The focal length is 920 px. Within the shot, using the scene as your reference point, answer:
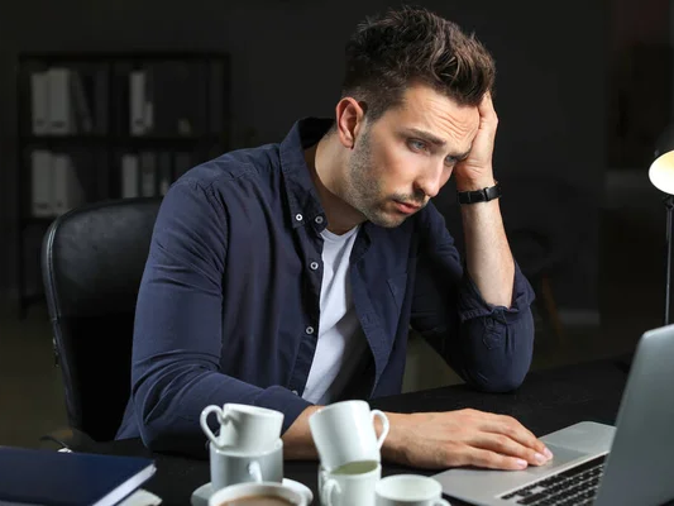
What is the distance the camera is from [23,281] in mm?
4472

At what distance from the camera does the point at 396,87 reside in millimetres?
1431

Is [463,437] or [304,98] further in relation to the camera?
[304,98]

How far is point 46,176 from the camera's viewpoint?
14.2 feet

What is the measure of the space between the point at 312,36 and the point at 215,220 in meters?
2.88

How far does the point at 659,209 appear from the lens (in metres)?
4.23

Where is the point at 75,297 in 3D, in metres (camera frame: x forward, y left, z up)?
(1.48, 0.42, -0.07)

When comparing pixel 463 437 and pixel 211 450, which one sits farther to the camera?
pixel 463 437

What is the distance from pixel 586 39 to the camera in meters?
4.11

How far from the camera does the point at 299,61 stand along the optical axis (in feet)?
13.6

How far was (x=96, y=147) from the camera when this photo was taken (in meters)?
4.30

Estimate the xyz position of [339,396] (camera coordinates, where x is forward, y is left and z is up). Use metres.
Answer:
(1.60, 0.00, -0.25)

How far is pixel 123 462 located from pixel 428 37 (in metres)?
0.84

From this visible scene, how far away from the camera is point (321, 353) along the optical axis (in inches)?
61.2

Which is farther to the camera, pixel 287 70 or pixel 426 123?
pixel 287 70

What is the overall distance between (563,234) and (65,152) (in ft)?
7.88

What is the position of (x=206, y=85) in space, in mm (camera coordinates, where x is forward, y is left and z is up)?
(4123, 583, 750)

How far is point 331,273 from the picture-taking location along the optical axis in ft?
5.14

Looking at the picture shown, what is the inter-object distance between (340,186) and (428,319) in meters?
0.30

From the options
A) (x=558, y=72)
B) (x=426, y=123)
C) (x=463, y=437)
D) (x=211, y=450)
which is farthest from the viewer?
(x=558, y=72)

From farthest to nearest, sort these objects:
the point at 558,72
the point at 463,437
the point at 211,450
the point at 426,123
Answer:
the point at 558,72 > the point at 426,123 > the point at 463,437 > the point at 211,450

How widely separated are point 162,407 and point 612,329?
3438 millimetres

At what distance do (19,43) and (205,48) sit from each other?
96cm
